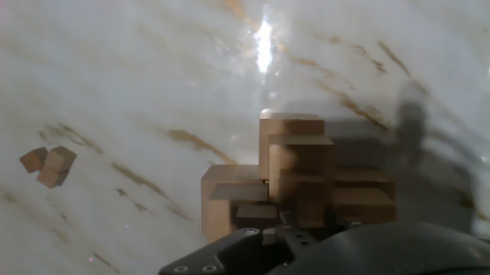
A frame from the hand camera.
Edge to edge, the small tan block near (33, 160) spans 2.8 cm.
